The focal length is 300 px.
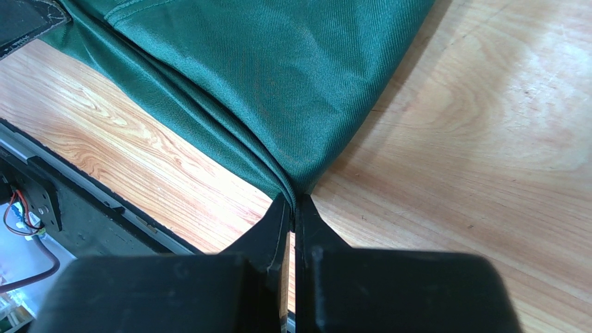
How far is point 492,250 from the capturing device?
0.12 m

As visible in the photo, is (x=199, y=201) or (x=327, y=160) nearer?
(x=327, y=160)

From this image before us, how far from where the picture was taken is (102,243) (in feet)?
1.07

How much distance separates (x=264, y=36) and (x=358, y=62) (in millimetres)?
47

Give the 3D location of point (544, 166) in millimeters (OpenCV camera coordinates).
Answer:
(89, 0, 104)

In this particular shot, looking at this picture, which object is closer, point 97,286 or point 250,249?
point 97,286

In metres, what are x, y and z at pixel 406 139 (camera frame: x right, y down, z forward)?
(0.048, -0.011, 0.124)

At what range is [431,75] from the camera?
0.11 metres

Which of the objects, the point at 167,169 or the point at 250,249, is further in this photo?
the point at 167,169

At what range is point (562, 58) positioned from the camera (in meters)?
0.09

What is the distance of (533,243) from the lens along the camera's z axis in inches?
4.57

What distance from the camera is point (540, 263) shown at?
11.8cm

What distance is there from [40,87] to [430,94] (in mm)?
313

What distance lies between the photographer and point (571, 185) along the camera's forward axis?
0.10 m

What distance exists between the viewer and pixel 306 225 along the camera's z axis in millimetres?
98

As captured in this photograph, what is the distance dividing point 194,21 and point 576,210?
17.9 cm

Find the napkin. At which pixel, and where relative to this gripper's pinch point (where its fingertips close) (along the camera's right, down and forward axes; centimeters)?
(278, 77), offset (-0.6, -5.8, -1.1)

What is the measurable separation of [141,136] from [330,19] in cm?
16.2
